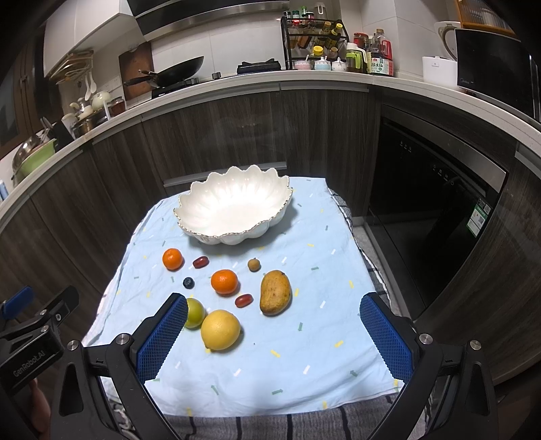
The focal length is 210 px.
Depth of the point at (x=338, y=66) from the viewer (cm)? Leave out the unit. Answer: 74.2
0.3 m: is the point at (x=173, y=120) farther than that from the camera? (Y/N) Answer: Y
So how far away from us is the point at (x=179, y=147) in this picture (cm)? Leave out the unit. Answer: 76.5
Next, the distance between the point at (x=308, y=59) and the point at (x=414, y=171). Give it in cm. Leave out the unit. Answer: 75.7
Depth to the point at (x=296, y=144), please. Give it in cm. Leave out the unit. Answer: 79.2
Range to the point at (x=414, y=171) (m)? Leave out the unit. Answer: 0.538
